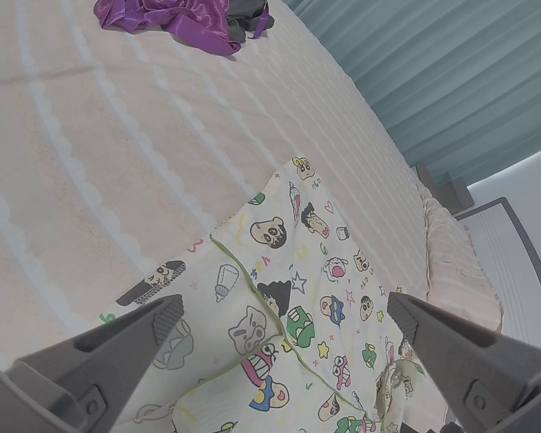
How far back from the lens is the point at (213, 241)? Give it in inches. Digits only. 8.9
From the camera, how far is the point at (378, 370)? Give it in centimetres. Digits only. 30.3
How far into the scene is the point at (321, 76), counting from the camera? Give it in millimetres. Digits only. 664
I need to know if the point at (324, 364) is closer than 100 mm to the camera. no
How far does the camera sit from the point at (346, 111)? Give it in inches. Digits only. 26.8
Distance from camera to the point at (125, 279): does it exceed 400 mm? no
